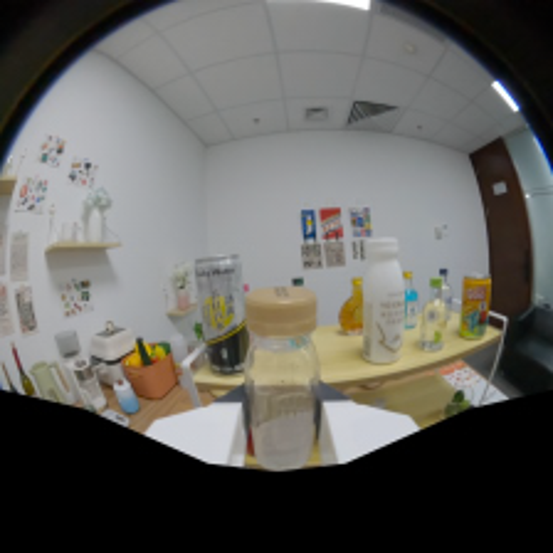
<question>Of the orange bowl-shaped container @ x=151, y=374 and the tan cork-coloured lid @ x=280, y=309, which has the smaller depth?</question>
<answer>The tan cork-coloured lid</answer>
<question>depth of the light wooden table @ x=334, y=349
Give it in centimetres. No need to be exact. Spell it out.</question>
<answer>Twenty-nine centimetres</answer>
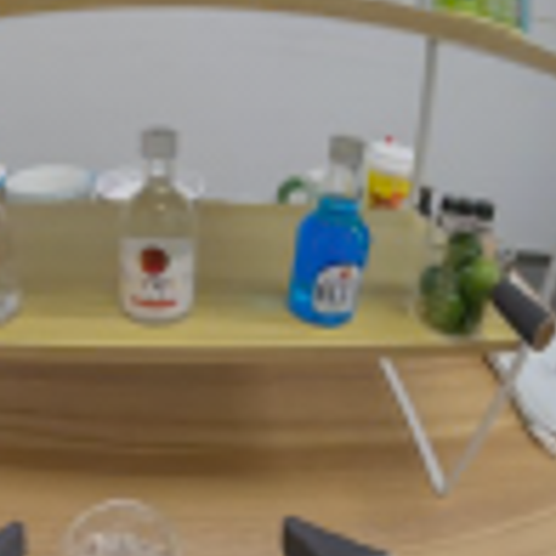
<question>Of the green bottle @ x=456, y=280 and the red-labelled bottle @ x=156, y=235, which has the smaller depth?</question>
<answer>The red-labelled bottle</answer>
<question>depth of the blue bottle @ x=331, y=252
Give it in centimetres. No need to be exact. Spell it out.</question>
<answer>Twenty-five centimetres</answer>
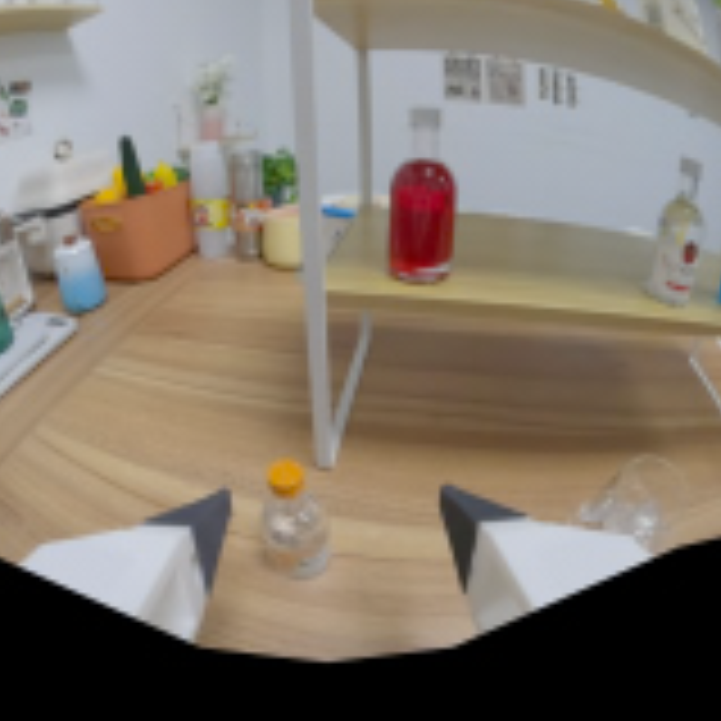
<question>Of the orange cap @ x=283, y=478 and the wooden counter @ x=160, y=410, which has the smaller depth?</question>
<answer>The orange cap</answer>
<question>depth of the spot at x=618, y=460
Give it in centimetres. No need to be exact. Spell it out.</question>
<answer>Thirty centimetres</answer>
